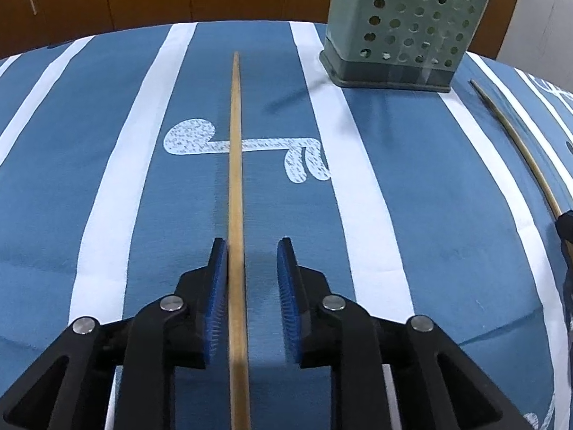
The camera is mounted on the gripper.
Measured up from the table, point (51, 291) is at 0 cm.
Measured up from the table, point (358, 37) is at 4 cm.
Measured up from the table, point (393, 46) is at 4 cm.
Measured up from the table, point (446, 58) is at 4 cm.
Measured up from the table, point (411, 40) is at 5 cm.
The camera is 13 cm above the table.
